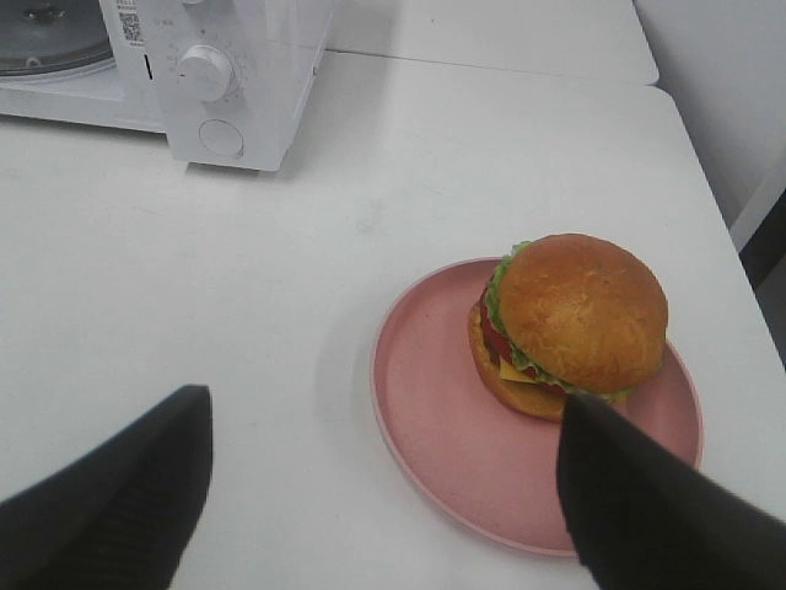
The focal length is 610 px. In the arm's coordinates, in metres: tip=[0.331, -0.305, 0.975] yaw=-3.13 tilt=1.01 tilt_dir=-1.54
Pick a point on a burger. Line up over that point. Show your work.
Burger: at (571, 325)
Spot straight below the gripper: below the image
Error right in the image ≈ 0.092 m
Error up in the image ≈ 0.122 m
Image right, in the arm's axes = (cos(yaw), sin(yaw)) = (cos(-3.13), sin(-3.13)) = (-1.000, -0.012)
Image up, in the arm's axes = (-sin(yaw), cos(yaw)) = (0.012, -1.000)
Move = error right · image right + error up · image up = 0.092 · (-1.000, -0.012) + 0.122 · (0.012, -1.000) = (-0.091, -0.123) m
New position = tip + move = (0.331, -0.305) + (-0.091, -0.123) = (0.240, -0.428) m
Length of the move = √((-0.091)² + (-0.123)²) = 0.153 m
Lined up before the move (within 0.02 m)? 0.153 ≥ 0.02, so no
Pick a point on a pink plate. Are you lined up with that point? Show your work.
Pink plate: at (455, 430)
Spot straight below the gripper: below the image
Error right in the image ≈ 0.036 m
Error up in the image ≈ 0.099 m
Image right, in the arm's axes = (cos(yaw), sin(yaw)) = (cos(-3.13), sin(-3.13)) = (-1.000, -0.012)
Image up, in the arm's axes = (-sin(yaw), cos(yaw)) = (0.012, -1.000)
Move = error right · image right + error up · image up = 0.036 · (-1.000, -0.012) + 0.099 · (0.012, -1.000) = (-0.035, -0.099) m
New position = tip + move = (0.331, -0.305) + (-0.035, -0.099) = (0.296, -0.404) m
Length of the move = √((-0.035)² + (-0.099)²) = 0.105 m
Lined up (within 0.02 m)? 0.105 ≥ 0.02, so no
